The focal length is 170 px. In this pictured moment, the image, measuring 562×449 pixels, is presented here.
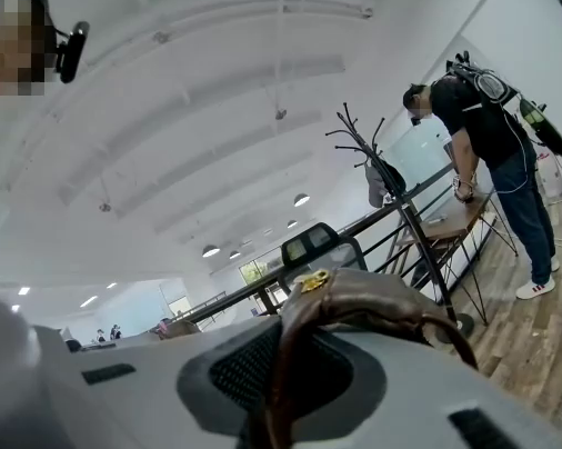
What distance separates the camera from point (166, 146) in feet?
8.114

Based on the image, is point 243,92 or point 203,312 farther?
point 243,92

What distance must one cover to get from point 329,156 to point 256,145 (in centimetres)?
214.3

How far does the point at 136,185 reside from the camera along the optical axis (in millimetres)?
2737

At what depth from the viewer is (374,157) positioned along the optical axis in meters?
0.928

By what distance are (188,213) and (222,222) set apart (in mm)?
1192

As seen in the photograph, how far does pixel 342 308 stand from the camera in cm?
9.1

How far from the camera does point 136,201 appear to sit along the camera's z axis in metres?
3.062

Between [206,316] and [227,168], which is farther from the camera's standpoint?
[227,168]

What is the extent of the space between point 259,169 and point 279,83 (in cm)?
220.9

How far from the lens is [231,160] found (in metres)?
3.640

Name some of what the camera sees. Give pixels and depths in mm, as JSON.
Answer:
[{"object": "chair", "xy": [317, 245], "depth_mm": 971}]

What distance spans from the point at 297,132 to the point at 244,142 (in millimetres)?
1245

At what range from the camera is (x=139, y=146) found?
212.5cm

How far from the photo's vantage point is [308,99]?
287.2cm

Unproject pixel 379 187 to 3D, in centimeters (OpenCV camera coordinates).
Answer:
(58.6, -22.9, 90.9)

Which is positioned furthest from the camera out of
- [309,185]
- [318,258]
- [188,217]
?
[309,185]

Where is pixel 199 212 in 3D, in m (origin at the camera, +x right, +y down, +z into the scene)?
(-2.306, -0.348, 4.472)
